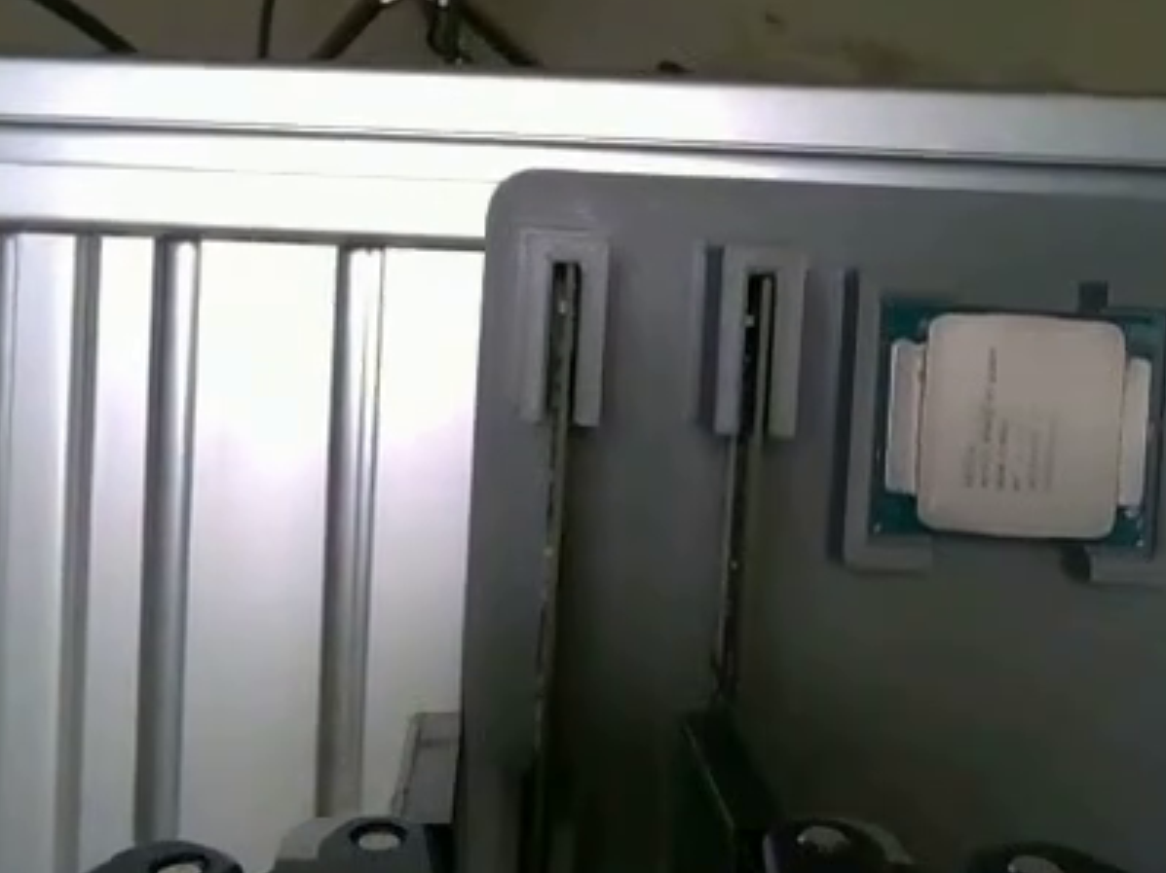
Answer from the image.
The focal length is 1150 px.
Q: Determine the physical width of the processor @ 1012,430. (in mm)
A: 49 mm.
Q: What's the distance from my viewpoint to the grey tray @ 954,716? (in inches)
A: 9.1 in.
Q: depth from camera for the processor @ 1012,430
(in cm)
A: 21.8 cm.
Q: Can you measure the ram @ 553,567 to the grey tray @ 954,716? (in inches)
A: 3.5 in.
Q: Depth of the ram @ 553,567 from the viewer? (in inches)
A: 8.9 in.
